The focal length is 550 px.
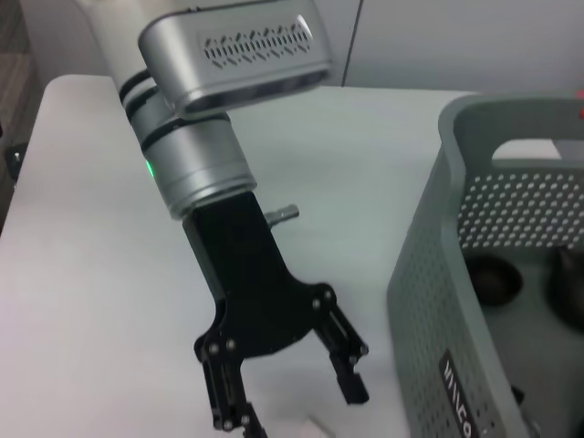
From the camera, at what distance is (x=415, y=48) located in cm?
70.7

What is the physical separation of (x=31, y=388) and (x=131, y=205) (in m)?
0.18

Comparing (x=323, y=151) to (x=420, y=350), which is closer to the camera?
(x=420, y=350)

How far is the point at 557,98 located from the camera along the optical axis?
38.2cm

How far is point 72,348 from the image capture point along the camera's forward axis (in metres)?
0.42

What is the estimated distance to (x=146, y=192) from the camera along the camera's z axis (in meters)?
0.53

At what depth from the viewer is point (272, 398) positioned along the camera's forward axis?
1.354 ft

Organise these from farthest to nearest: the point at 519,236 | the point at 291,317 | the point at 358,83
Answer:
the point at 358,83, the point at 519,236, the point at 291,317

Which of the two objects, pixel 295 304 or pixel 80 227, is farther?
pixel 80 227

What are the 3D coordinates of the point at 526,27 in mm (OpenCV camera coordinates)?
(286, -244, 699)

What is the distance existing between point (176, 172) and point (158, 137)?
2.0 centimetres

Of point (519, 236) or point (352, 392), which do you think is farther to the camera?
point (519, 236)

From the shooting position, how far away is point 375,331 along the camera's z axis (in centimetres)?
46.1

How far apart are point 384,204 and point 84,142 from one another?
0.31 m

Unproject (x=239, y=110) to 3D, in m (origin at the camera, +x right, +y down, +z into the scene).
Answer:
(-0.066, -0.127, 0.631)

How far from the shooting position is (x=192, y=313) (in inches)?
17.80

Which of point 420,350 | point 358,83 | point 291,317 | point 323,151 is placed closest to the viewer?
point 291,317

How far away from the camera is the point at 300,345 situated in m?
0.45

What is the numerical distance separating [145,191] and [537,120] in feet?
1.14

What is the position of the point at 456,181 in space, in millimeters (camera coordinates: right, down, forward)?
(92, -24, 323)

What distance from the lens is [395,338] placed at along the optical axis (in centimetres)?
44.0

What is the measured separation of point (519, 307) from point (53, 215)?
1.399ft

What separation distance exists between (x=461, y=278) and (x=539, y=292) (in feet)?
0.78
